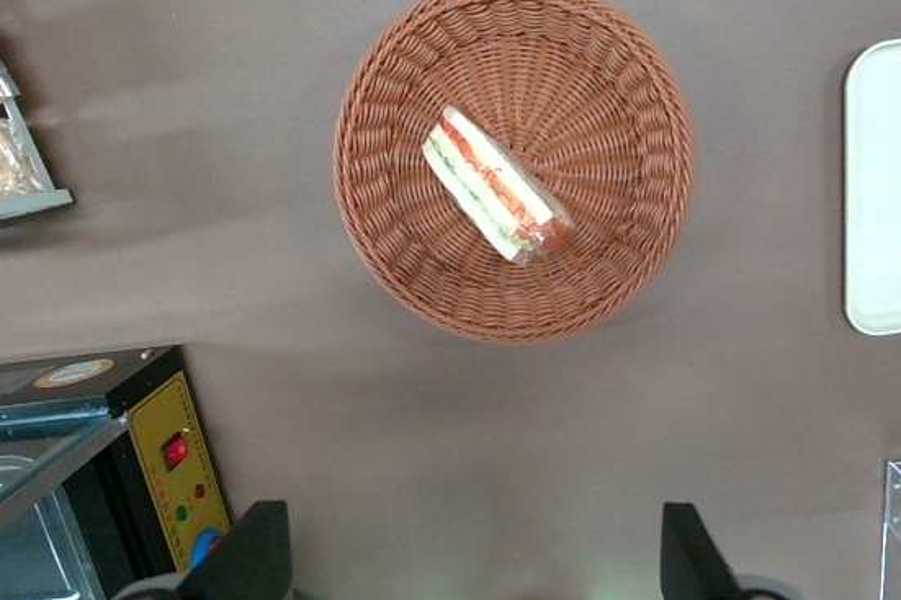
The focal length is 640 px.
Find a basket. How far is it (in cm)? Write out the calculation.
Position in the image: (411, 259)
Endpoints: (334, 159), (692, 159)
Span in the image = 692 − 334 = 358 px
True span ≈ 28.9 cm
Distance from the camera = focal length × true span / span in the image = 640 × 28.9 / 358 = 51.7 cm
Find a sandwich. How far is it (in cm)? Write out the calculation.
Position in the image: (493, 187)
Endpoints: (465, 212), (515, 161)
Span in the image = √((515 − 465)² + (212 − 161)²) = 71 px
True span ≈ 5.5 cm
Distance from the camera = focal length × true span / span in the image = 640 × 5.5 / 71 = 49.6 cm
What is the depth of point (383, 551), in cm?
69.3
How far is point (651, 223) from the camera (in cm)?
54.0
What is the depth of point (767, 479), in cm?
66.7
